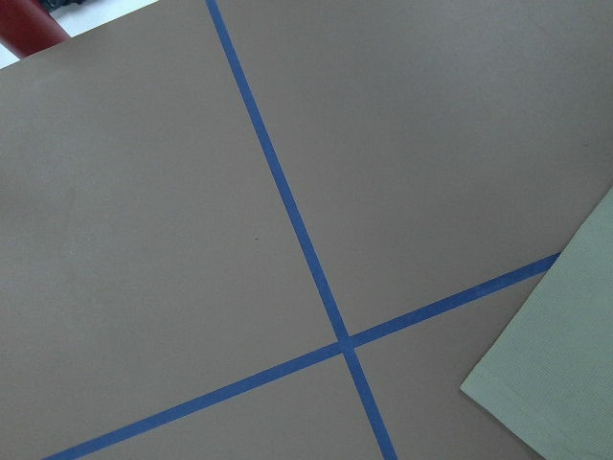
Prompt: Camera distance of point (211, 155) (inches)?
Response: 16.6 in

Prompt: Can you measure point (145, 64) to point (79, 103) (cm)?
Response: 7.8 cm

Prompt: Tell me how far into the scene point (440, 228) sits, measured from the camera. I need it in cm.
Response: 38.1 cm

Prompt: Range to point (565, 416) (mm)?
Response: 337 mm

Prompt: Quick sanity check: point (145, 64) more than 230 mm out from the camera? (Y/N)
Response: Y

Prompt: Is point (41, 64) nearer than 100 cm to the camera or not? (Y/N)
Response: Y

